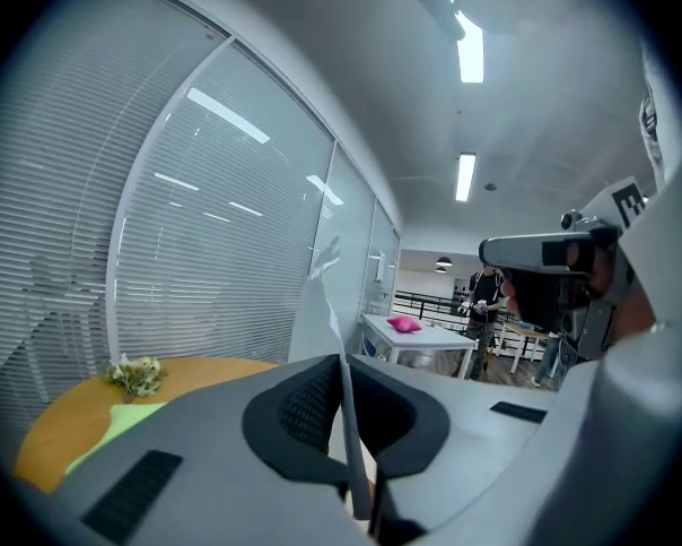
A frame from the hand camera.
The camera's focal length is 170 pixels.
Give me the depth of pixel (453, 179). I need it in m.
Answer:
3.101
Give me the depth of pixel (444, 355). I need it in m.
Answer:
2.954
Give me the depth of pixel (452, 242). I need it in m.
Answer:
3.878
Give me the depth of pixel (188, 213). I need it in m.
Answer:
0.562
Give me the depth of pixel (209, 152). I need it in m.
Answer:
0.569
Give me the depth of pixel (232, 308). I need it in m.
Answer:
0.799
